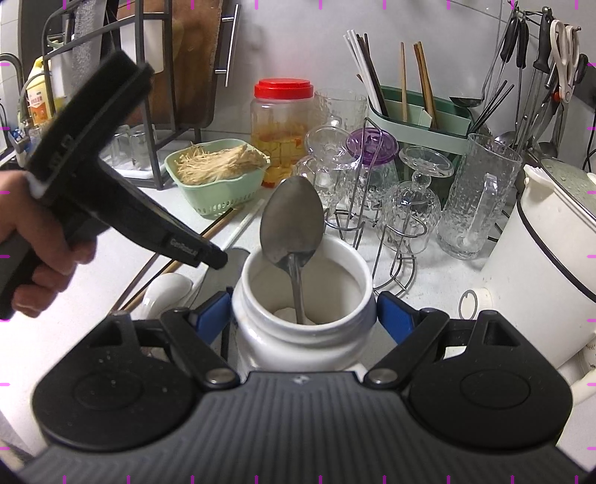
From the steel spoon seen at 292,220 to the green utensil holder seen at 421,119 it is 0.328 m.
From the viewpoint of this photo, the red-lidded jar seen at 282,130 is 0.399 m away.
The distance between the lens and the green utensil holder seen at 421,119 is 0.349 m.
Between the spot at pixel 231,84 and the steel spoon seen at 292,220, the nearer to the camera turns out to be the steel spoon seen at 292,220.
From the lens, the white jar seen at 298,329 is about 0.100 m away.
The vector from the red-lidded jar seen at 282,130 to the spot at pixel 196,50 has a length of 0.220 m.
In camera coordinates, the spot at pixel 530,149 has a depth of 0.309 m.
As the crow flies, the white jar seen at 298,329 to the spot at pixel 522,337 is 0.081 m.
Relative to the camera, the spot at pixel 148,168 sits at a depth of 0.448 m.
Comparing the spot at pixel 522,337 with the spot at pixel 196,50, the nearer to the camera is the spot at pixel 522,337.
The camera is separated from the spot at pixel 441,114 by 0.349 m.
